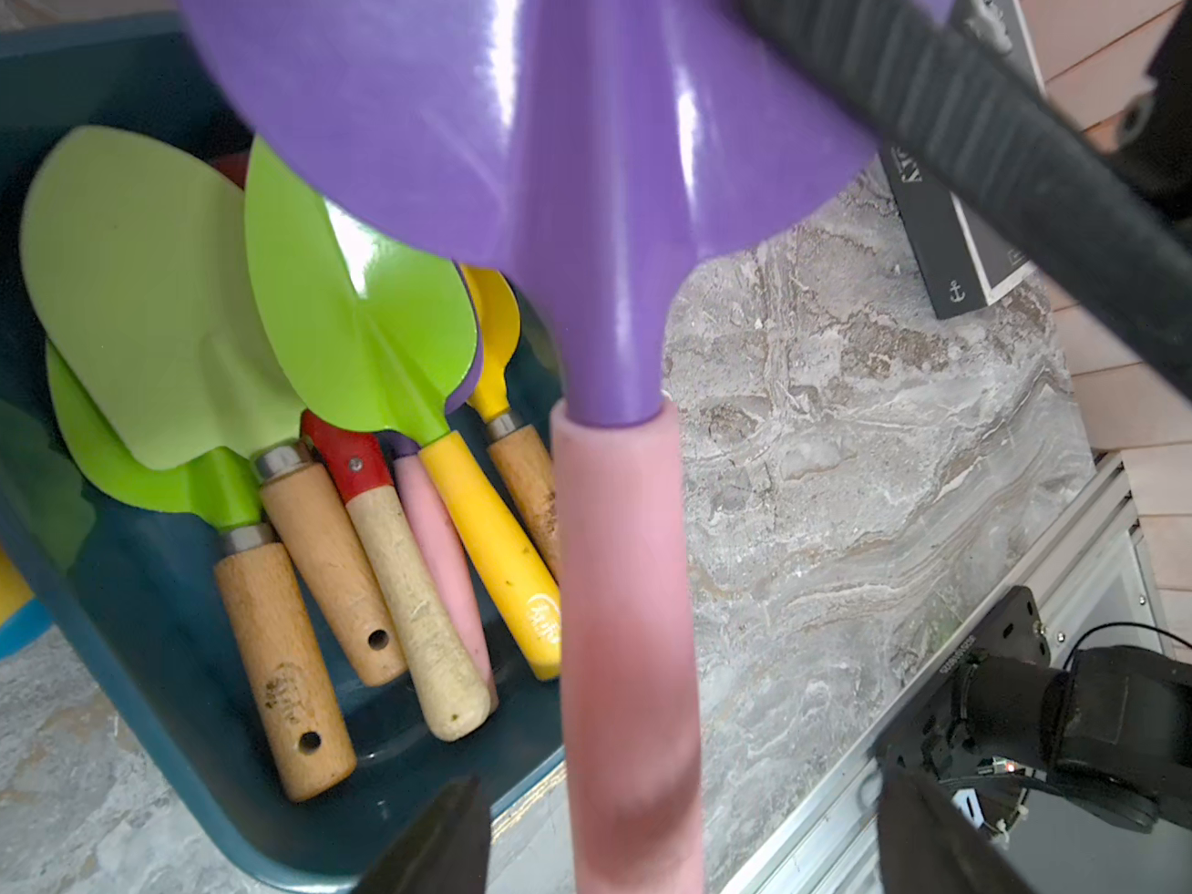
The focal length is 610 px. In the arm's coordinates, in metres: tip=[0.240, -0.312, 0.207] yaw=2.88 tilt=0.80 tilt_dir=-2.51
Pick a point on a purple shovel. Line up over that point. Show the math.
Purple shovel: at (488, 81)
Going straight down, the gripper lands at: (685, 797)
Error right in the image ≈ -0.040 m
Error up in the image ≈ 0.079 m
Image right, in the arm's axes = (cos(yaw), sin(yaw)) = (cos(2.88), sin(2.88)) = (-0.966, 0.259)
Image up, in the arm's axes = (-sin(yaw), cos(yaw)) = (-0.259, -0.966)
Move = error right · image right + error up · image up = -0.040 · (-0.966, 0.259) + 0.079 · (-0.259, -0.966) = (0.018, -0.087) m
Target = tip + move = (0.240, -0.312) + (0.018, -0.087) = (0.258, -0.399) m
Length of the move = √(0.018² + (-0.087)²) = 0.089 m
Lined up before moving (within 0.02 m)? 0.089 ≥ 0.02, so no
